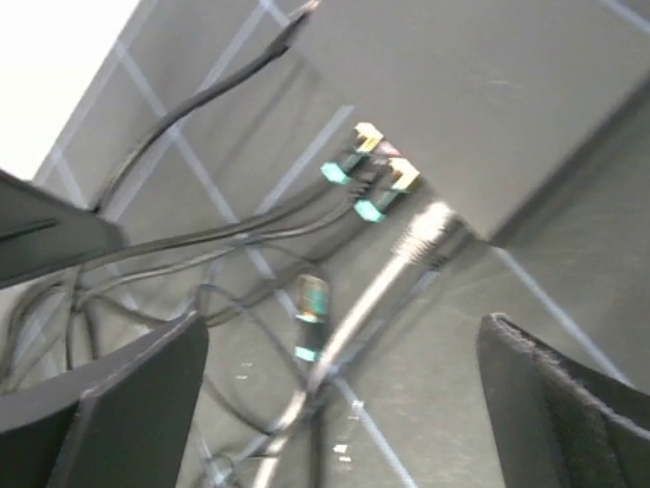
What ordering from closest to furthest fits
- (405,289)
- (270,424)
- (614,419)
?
(614,419), (405,289), (270,424)

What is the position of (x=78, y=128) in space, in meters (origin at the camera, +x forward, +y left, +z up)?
(0.461, 0.204, 0.096)

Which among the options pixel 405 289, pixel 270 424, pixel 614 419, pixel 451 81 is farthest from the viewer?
pixel 270 424

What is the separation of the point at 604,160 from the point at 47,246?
0.853 ft

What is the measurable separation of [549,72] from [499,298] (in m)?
0.099

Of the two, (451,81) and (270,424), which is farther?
(270,424)

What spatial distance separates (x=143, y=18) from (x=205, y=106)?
0.369 ft

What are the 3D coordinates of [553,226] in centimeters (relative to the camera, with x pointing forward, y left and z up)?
(23.3, -10.0, 0.8)

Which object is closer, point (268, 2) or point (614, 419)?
point (614, 419)

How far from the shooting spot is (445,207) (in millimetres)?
245

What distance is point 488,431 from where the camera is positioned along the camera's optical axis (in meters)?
0.239

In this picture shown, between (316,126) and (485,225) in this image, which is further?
(316,126)

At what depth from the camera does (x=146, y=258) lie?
391 mm

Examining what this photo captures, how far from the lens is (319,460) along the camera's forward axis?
289 millimetres

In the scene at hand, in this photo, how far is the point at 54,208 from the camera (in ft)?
0.892

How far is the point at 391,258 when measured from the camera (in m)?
0.278

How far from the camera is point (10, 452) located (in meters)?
0.064

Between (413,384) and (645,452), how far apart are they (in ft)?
0.670

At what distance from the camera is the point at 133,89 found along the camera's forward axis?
0.422 metres

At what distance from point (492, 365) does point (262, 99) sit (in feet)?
0.837

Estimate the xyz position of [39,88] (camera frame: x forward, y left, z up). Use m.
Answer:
(0.471, 0.241, 0.131)

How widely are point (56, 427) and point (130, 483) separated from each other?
30 mm

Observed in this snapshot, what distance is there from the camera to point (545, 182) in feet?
0.703
